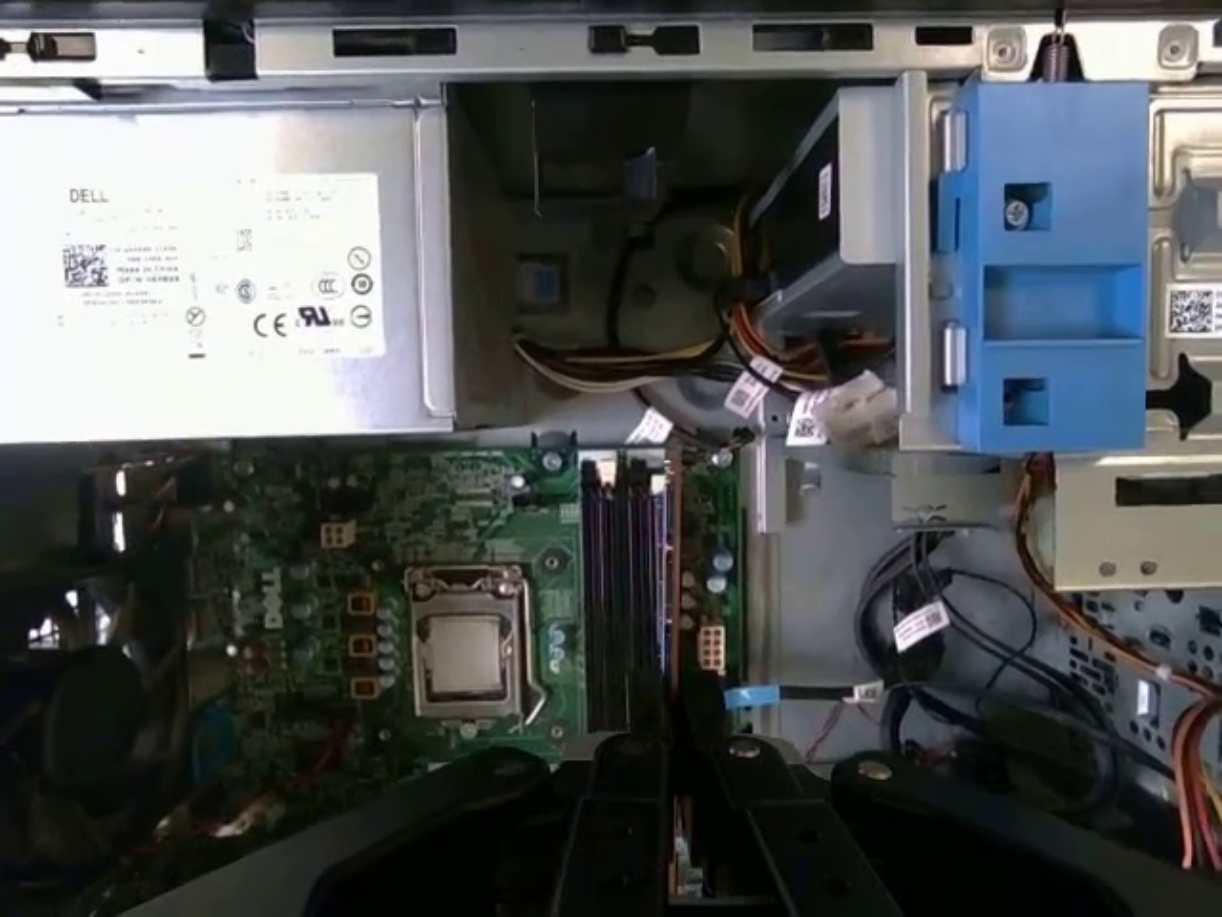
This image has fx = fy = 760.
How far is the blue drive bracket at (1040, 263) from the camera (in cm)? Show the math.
Real span ≈ 8.1 cm
Opposite edges: (1040, 85), (1040, 449)
Apparent span = 449 − 85 = 364 px
Distance = focal length × real span ÷ apparent span = 760 × 8.1 ÷ 364 = 16.9 cm
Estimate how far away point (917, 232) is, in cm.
17.2
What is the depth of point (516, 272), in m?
0.326
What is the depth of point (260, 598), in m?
0.326
